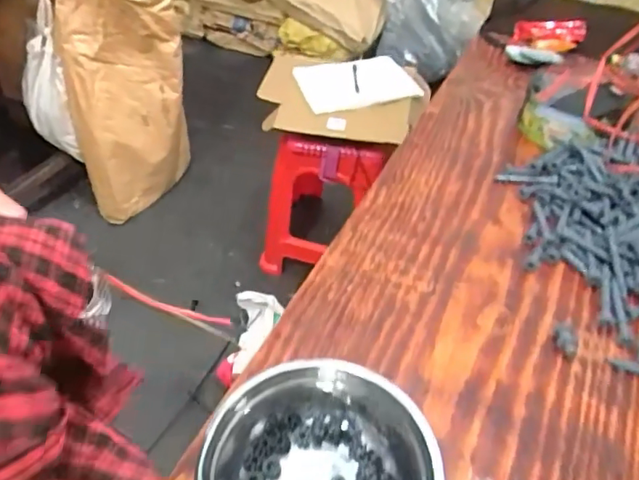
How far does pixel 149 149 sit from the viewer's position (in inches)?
69.90

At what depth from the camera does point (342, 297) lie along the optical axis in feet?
2.363

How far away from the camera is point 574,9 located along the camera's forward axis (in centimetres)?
121.9

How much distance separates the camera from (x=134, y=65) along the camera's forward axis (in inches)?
66.15

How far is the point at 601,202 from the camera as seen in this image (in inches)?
31.66

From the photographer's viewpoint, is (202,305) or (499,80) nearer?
(499,80)

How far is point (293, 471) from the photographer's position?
56.7 cm

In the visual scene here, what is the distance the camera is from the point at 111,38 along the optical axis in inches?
63.90

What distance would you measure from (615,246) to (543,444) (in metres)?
0.323

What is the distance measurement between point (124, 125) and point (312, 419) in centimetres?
139.5

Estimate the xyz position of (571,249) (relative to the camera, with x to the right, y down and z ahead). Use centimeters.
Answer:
(35.9, 1.3, 76.9)

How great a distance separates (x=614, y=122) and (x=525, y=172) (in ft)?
0.565

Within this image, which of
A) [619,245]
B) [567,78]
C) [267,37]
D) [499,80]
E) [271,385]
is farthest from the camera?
[267,37]

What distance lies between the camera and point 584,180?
0.817 m

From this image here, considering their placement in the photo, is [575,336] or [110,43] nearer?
[575,336]

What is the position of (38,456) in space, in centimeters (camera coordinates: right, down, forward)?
(-13.9, 10.7, 26.7)

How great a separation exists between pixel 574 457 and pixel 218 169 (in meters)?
1.588

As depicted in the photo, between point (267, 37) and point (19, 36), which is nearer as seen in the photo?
point (19, 36)

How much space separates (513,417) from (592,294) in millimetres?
237

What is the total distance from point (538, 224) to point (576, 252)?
7.4 cm

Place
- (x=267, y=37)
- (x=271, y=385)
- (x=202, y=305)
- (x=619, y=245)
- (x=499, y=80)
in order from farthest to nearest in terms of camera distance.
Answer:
(x=267, y=37) → (x=202, y=305) → (x=499, y=80) → (x=619, y=245) → (x=271, y=385)

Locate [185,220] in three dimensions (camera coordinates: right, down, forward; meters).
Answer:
(-0.486, -0.070, 1.955)

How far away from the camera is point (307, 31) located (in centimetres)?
255.1
